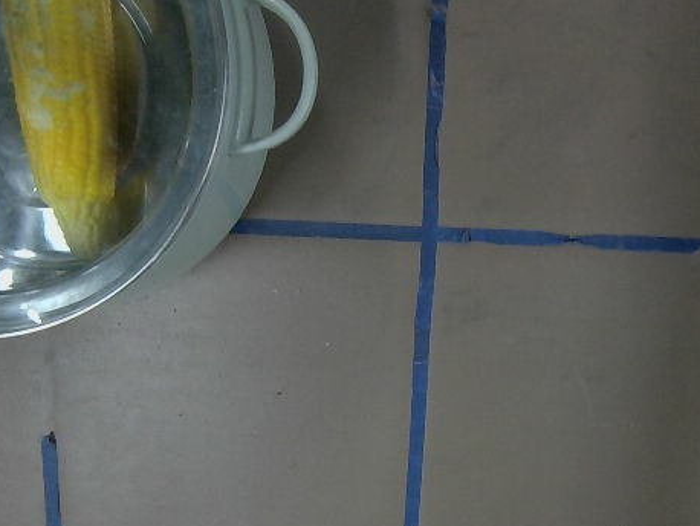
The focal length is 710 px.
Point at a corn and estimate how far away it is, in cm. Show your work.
Location: (63, 84)
Edge pixels: (18, 113), (116, 100)
Size in pixels = √((116 − 18)² + (113 − 100)²) = 99 px
Real size ≈ 4.6 cm
Distance from the camera = focal length × real size ÷ size in pixels = 710 × 4.6 ÷ 99 = 33.0 cm
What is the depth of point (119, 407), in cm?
47.2
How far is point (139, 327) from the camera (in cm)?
46.1
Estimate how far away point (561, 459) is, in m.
0.49
